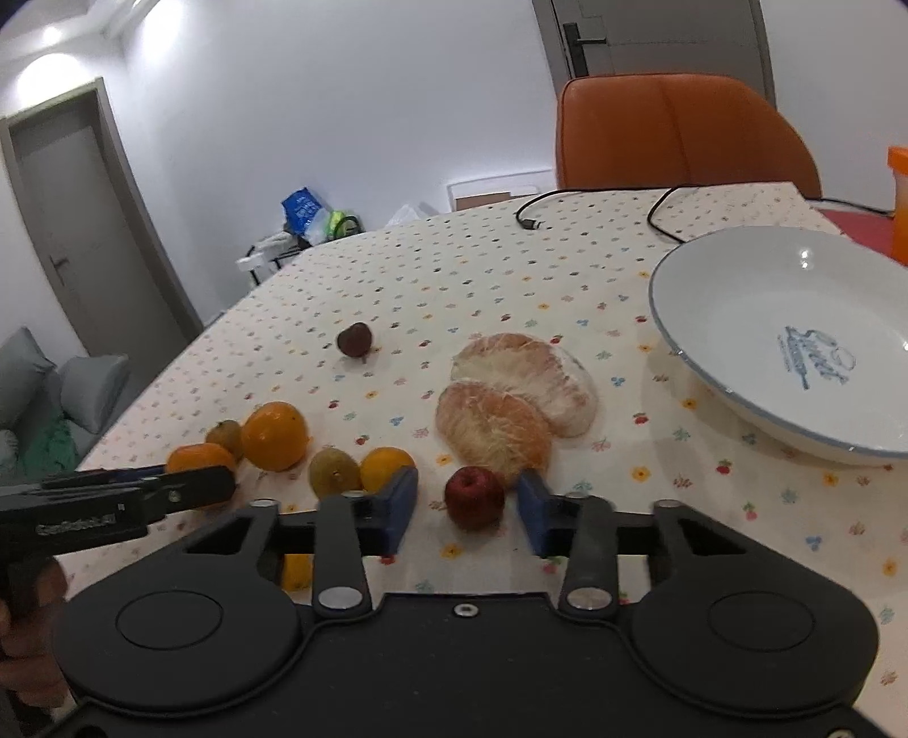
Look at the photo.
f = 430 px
Could you tell me the width of the small red apple at (474, 498)? (in centimeters) Leave out the unit.

2.3

Now determine: the small red apple at (474, 498) or the white bowl at (737, 273), which is farther from the camera?

white bowl

Which object has the greater depth, the dark fruit at (354, 339) or the small orange fruit at (296, 570)?

dark fruit

